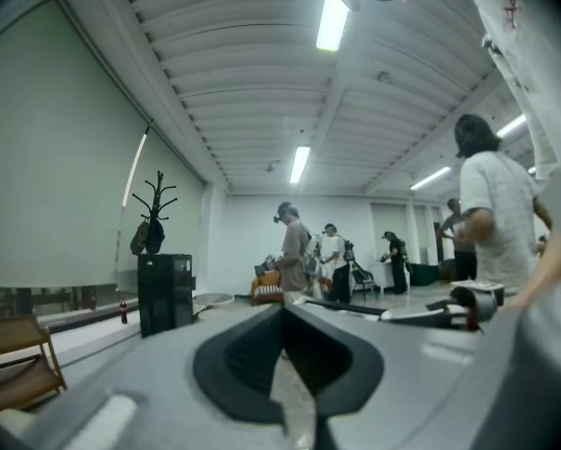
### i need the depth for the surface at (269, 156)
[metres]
Approx. 2.85 m

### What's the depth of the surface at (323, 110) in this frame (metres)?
Approx. 1.76 m

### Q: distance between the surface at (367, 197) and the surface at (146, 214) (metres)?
Approx. 5.04 m

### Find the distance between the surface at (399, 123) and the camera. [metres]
Approx. 1.85 m

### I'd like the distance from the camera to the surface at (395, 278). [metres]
Approx. 3.23 m

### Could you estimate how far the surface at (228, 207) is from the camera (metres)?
Approx. 3.96 m

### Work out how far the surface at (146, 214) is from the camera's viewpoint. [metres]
Approx. 1.51 m

